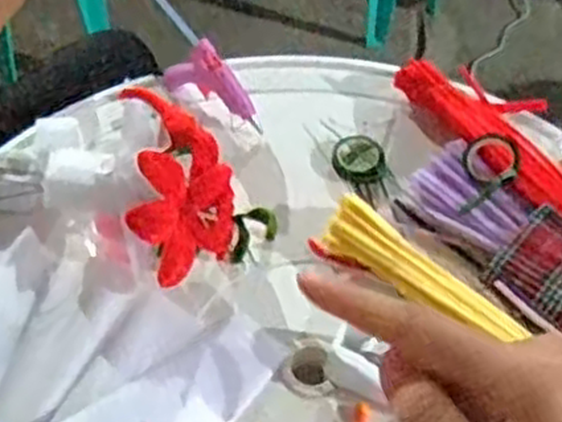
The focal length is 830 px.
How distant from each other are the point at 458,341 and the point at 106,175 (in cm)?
58.7

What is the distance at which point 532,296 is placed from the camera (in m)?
0.807

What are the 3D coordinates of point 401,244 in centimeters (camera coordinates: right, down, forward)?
(12.0, 3.3, 83.5)

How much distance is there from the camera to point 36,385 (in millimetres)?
738

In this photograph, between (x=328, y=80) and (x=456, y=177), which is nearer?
(x=456, y=177)

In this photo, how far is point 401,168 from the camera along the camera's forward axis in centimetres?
94.7

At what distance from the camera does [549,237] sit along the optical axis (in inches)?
32.93

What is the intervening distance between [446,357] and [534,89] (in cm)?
191.7

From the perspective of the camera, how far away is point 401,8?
2.144 meters

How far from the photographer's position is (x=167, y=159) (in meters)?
0.745

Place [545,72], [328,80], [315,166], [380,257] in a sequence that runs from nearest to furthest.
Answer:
[380,257] < [315,166] < [328,80] < [545,72]

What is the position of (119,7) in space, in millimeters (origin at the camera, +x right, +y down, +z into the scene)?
(-355, -448, 1826)

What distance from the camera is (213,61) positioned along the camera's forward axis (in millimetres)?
921

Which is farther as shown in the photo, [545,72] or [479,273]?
[545,72]

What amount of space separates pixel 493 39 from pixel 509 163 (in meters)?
1.434

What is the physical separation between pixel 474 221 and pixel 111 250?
14.63 inches

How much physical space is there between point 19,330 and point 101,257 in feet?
0.340

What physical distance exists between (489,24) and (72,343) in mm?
1763

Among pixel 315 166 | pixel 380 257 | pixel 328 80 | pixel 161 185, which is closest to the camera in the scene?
pixel 161 185

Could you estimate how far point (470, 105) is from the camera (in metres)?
0.959

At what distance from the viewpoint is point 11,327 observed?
785mm

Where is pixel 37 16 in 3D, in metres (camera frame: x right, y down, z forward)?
(-0.592, -0.473, 2.011)

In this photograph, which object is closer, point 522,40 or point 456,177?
point 456,177
